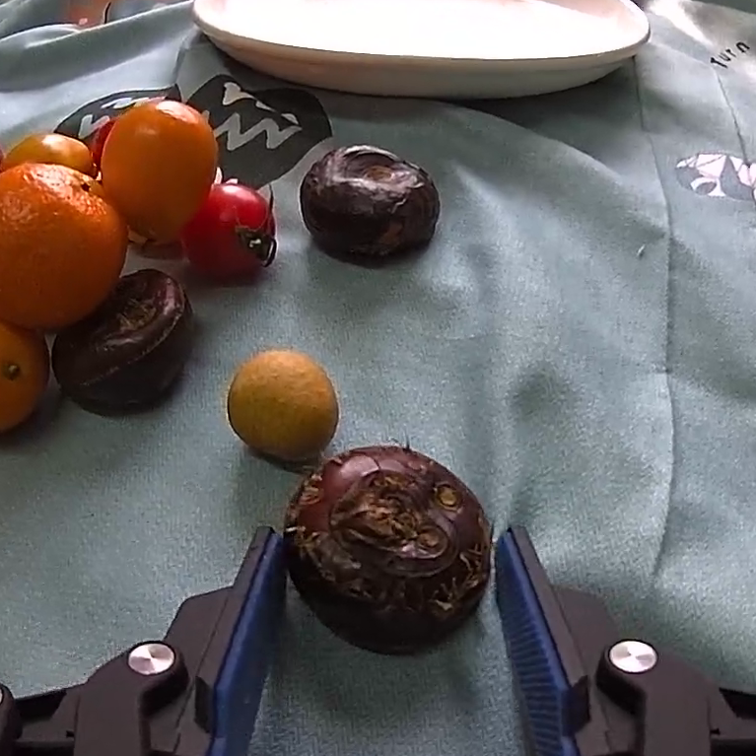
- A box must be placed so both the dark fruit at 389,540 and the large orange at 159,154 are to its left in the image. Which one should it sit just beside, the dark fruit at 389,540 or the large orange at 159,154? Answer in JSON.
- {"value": "the dark fruit"}
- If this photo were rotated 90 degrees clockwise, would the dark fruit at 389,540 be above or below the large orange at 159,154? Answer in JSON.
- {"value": "below"}
